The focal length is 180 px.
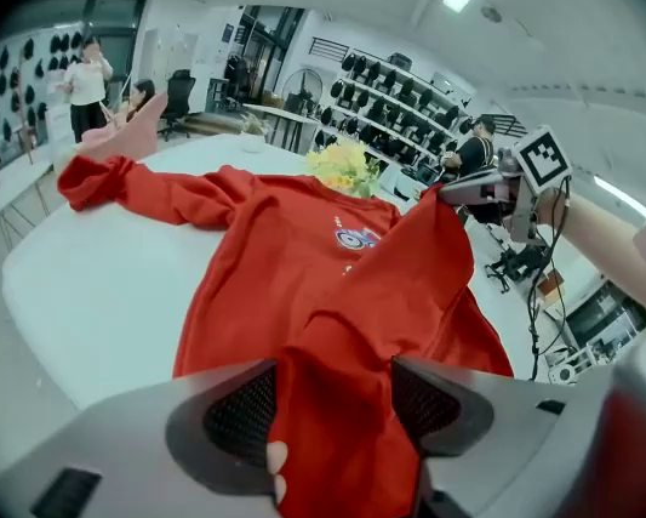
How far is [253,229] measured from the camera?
0.630ft

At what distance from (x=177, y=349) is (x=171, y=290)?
0.056 meters

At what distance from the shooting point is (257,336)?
126 mm

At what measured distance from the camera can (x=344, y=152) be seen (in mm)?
400

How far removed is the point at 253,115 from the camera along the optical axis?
351mm

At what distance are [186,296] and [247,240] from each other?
7.8 cm

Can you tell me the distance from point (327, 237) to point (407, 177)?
2.075 metres

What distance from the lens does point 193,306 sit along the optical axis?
0.120 meters

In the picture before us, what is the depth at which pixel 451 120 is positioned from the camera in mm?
1909

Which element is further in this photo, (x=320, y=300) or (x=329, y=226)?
(x=329, y=226)

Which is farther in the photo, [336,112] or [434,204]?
[336,112]

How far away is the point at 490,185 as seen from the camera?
0.572ft

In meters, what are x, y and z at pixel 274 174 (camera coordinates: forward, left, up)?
(0.353, 0.100, 0.173)

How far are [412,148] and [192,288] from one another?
319.3 cm

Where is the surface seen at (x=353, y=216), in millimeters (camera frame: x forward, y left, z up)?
(311, -52, 74)

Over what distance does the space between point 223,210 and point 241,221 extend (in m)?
0.024

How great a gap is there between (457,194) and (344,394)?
271 millimetres

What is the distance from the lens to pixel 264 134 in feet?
1.227

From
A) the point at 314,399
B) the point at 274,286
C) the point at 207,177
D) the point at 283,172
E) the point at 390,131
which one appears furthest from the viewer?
the point at 390,131

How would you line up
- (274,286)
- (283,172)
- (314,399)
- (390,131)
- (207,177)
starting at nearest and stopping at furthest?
(314,399) → (274,286) → (207,177) → (283,172) → (390,131)

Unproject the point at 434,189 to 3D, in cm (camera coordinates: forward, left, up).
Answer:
(23.9, -16.6, 10.7)

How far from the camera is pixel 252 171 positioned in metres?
0.332

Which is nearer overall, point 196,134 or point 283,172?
point 283,172
